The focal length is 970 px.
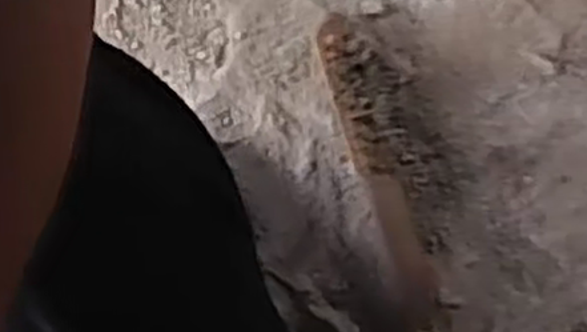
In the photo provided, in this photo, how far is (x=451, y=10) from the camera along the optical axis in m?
0.712

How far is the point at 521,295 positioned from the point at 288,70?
243mm

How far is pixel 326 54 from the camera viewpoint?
0.694 m

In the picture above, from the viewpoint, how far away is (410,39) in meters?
0.714

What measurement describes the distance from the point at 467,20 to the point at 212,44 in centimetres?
18.8

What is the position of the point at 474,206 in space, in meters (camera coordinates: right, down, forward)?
(0.134, 0.030, 0.726)

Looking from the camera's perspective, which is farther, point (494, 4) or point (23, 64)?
point (494, 4)

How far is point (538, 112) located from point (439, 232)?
113 mm

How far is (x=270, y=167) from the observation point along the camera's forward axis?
28.96 inches

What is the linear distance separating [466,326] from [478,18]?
230 millimetres

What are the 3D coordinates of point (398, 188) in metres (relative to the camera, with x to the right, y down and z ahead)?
(0.075, 0.016, 0.701)

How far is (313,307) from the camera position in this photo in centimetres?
74.2

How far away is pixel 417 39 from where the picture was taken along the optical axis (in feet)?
2.346

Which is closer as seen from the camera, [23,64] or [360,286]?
[23,64]

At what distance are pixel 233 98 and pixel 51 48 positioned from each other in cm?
45.5

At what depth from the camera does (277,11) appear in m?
0.720

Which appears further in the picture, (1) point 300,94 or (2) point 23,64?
(1) point 300,94

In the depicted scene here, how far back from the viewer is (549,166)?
712 mm

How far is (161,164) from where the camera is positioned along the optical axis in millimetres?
367

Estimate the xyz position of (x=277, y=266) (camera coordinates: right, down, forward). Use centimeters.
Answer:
(-1.2, 7.7, 74.7)
